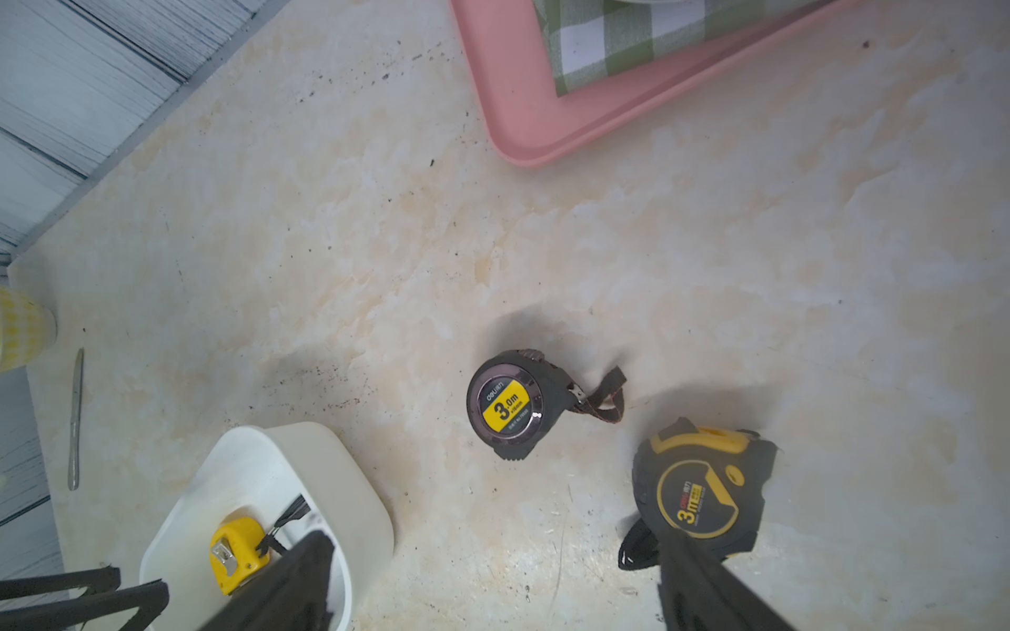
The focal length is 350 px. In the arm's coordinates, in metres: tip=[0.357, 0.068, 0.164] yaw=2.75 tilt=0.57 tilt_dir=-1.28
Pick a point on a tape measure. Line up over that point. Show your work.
Tape measure: pixel (699, 469)
Where the gripper would land: (581, 417)
Error right in the picture ≈ 0.063 m
Error up in the picture ≈ -0.015 m
Picture right, in the arm's axes = (cos(yaw), sin(yaw)) = (cos(2.75), sin(2.75)) = (-0.924, 0.382)
Picture up, in the arm's axes = (-sin(yaw), cos(yaw)) = (-0.382, -0.924)
Move = error right × picture right + error up × picture up = 0.063 × (-0.924, 0.382) + (-0.015) × (-0.382, -0.924) = (-0.052, 0.038) m
Goal = tip + move = (0.357, 0.068) + (-0.052, 0.038) = (0.305, 0.106) m
Length of the move = √((-0.052)² + 0.038²) = 0.064 m
Lined up before moving (within 0.02 m)? 0.064 ≥ 0.02, so no
